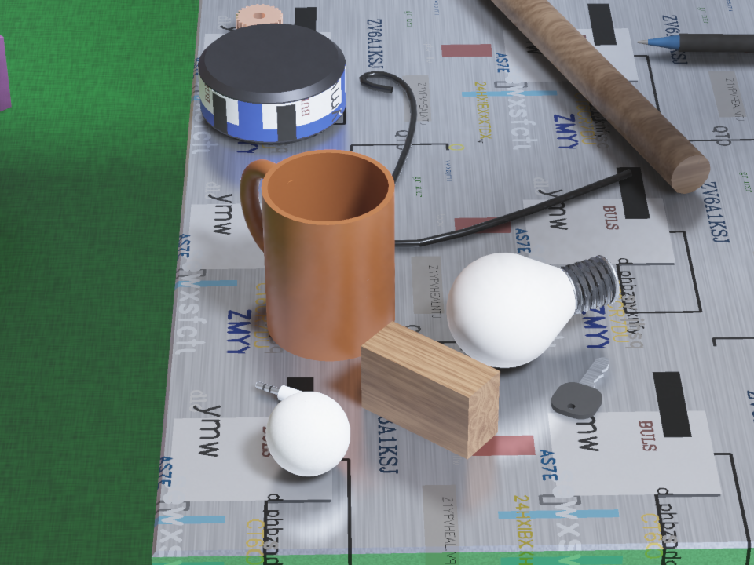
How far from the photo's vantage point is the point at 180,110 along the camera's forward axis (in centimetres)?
254.0

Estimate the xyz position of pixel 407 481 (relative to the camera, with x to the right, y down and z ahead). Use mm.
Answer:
(14, 94, 1108)

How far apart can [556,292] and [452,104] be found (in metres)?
0.247

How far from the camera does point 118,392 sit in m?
2.155

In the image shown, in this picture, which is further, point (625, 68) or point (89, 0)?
point (89, 0)

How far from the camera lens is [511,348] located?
1145 millimetres

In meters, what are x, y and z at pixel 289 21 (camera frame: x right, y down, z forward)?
(-0.054, -0.161, 1.450)

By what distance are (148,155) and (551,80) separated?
1.130 meters

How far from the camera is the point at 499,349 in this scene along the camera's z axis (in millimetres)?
1146

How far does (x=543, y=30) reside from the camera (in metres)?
1.399

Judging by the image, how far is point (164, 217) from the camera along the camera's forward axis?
7.803 feet

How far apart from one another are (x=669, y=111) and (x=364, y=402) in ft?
1.055

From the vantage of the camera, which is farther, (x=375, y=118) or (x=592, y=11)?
(x=592, y=11)

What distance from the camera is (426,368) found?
3.659ft

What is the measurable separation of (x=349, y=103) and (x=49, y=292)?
0.961m

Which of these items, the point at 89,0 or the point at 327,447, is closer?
the point at 327,447

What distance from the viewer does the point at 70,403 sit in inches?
84.38
